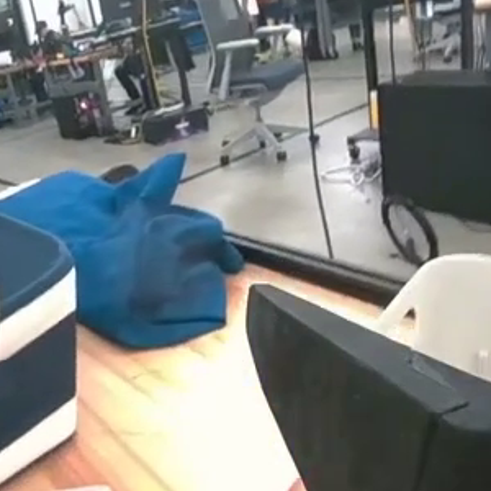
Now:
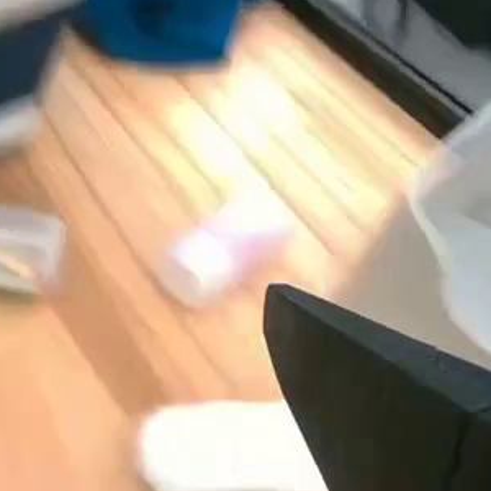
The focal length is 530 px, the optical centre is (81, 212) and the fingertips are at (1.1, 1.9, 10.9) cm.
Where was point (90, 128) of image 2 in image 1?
[123, 405]
